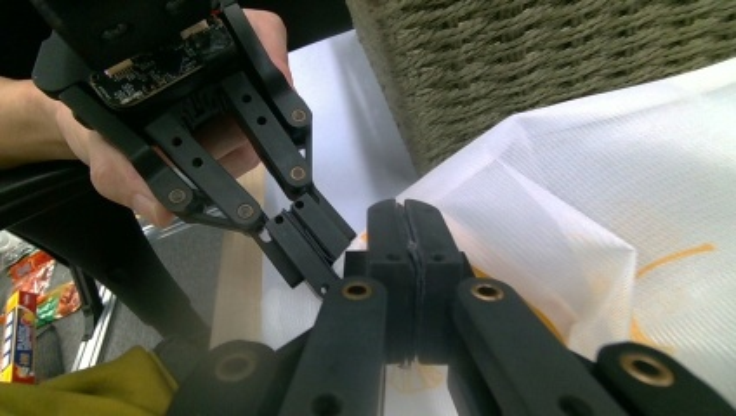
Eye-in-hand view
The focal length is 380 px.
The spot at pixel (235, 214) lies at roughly 0.123 m from the camera.
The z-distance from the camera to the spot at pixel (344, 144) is 0.276 m.
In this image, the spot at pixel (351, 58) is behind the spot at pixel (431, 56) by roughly 0.188 m.
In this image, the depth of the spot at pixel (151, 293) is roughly 0.415 m.
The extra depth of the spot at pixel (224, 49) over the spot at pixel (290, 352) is 0.069 m.
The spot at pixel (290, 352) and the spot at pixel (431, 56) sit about 0.148 m from each other.
